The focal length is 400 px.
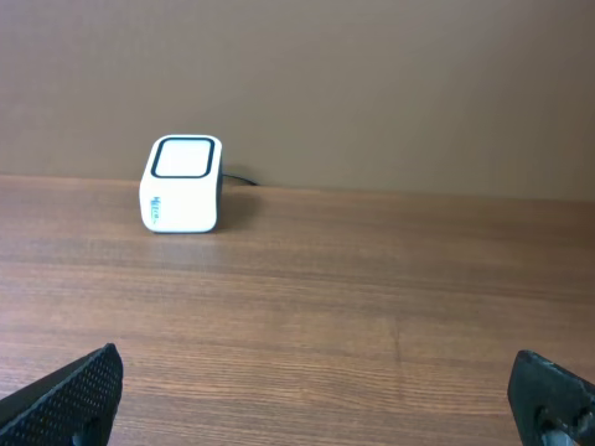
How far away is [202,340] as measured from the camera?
1.126 feet

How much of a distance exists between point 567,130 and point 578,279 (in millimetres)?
253

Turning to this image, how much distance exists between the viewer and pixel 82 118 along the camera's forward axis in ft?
2.003

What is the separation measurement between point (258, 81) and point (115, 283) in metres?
0.327

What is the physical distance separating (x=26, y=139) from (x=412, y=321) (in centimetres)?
62.7

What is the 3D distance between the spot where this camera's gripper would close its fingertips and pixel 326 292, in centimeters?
31.0

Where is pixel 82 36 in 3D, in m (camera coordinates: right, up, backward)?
(-0.291, 0.253, -0.555)

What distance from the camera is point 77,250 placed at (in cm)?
46.4

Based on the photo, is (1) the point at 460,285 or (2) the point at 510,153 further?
(2) the point at 510,153

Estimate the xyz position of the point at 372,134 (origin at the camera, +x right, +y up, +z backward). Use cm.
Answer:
(11.1, 13.1, -58.9)

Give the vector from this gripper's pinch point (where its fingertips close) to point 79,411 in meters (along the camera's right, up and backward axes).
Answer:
(-0.047, -0.003, 0.014)

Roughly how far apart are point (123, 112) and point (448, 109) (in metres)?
0.473

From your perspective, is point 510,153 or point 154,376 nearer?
point 154,376

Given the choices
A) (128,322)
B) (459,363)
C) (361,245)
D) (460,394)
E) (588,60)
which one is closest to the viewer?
(460,394)

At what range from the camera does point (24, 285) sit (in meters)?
0.407

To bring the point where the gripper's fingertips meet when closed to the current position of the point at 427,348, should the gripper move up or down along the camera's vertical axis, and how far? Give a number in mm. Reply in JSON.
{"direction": "down", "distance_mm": 72}

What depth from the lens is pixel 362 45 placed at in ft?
1.741

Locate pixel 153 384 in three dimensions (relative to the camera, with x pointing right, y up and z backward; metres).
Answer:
(-0.106, -0.120, -0.302)

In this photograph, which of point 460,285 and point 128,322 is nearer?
point 128,322

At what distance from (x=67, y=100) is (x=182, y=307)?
41.0cm

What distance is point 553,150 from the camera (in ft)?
1.899

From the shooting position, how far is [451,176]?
610 mm

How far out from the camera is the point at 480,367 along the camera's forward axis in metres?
0.319

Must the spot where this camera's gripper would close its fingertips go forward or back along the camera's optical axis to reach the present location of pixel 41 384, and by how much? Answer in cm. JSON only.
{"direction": "back", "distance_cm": 2.0}

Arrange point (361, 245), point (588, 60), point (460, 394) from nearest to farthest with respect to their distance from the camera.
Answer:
point (460, 394), point (361, 245), point (588, 60)

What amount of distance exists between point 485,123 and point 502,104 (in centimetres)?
3.3

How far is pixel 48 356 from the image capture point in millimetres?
326
